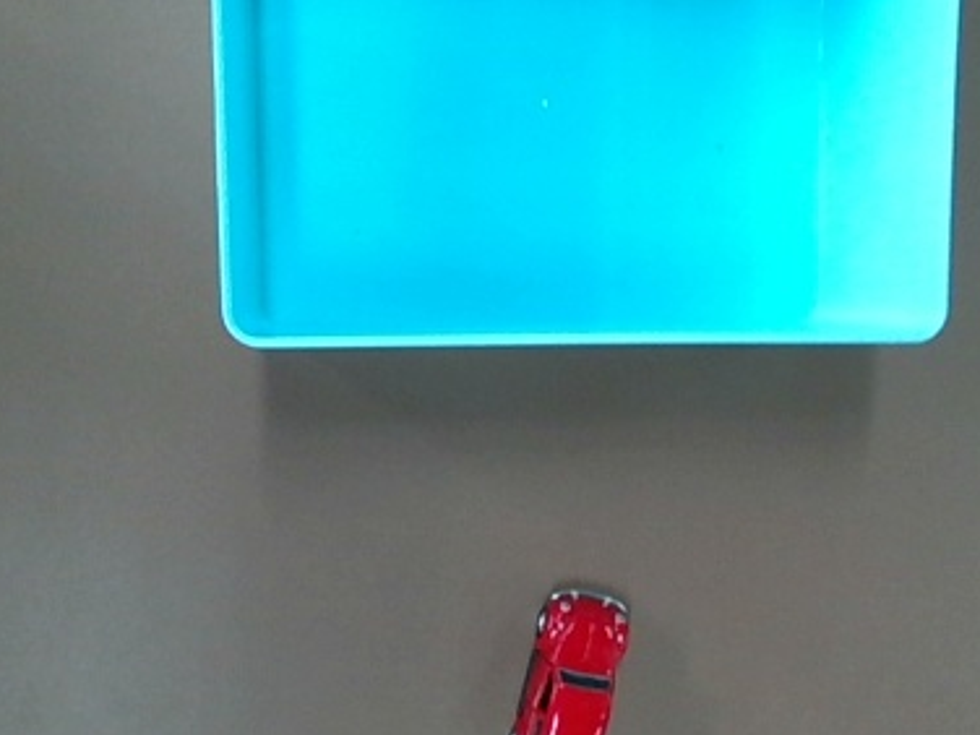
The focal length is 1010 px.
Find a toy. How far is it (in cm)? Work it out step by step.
Location: (561, 720)
Endpoints: (525, 679), (611, 701)
Size in the image = sqrt((611 - 525)**2 + (701 - 679)**2) = 89 px
Physical size ~ 4.5 cm
Depth = focal length * physical size / size in the image = 1010 * 4.5 / 89 = 51.1 cm
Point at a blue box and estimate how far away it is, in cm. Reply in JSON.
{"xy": [579, 87], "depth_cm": 50.7}
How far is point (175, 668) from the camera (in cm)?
50.7
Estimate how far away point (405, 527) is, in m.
0.517
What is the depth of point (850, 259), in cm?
49.9
